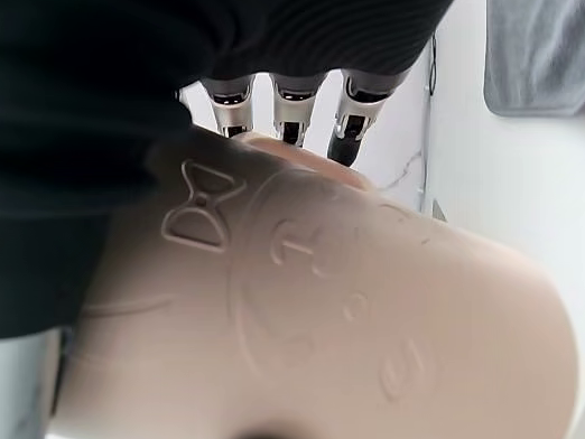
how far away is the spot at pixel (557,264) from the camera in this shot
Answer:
From where the picture was taken, the spot at pixel (557,264) is about 312 mm away.
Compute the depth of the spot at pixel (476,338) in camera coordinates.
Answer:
The z-distance from the camera to the spot at pixel (476,338) is 94 mm.
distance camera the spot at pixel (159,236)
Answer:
The spot at pixel (159,236) lies at roughly 76 mm from the camera.
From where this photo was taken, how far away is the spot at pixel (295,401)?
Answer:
The scene depth at the spot at pixel (295,401) is 82 mm.
